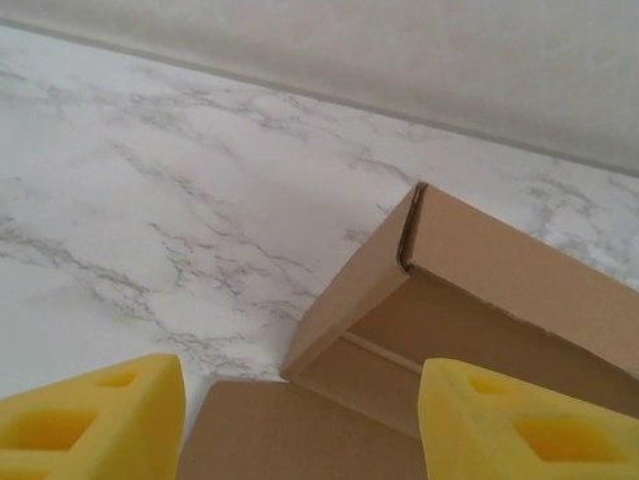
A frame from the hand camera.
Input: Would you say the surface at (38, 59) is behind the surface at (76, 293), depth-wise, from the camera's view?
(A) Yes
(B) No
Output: A
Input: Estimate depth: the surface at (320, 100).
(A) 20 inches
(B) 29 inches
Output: A
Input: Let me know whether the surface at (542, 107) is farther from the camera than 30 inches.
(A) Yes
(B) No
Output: B
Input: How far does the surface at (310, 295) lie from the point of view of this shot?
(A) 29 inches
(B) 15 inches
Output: B
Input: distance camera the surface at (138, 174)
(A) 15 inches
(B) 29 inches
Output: A
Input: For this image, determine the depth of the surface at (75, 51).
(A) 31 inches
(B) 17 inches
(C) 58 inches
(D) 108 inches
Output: B
